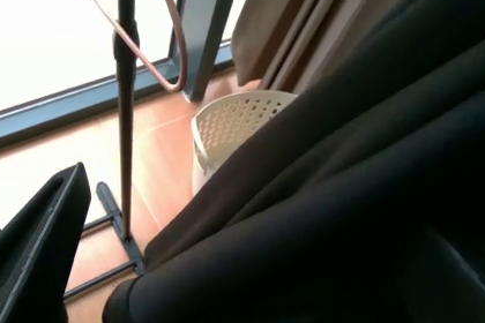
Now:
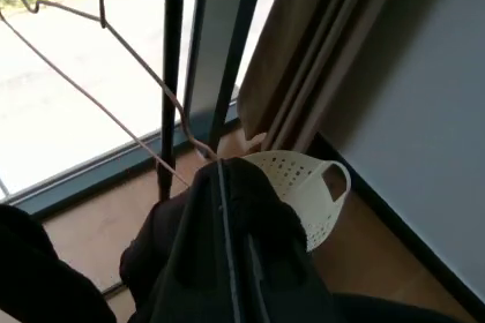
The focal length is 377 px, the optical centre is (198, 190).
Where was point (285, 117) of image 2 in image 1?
[284, 59]
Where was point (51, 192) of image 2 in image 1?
[9, 120]
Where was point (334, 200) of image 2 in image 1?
hidden
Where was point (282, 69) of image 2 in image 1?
out of view
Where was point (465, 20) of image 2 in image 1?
out of view
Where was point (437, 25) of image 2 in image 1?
out of view
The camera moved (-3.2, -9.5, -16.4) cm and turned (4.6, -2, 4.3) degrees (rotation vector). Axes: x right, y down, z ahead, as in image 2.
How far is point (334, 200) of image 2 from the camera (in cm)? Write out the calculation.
Same point in image 1: hidden, so can't triangulate
Depth by eye ≈ 145.8 cm
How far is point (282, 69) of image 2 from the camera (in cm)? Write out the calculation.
Same point in image 1: out of view, so can't triangulate
Depth by eye ≈ 146.6 cm
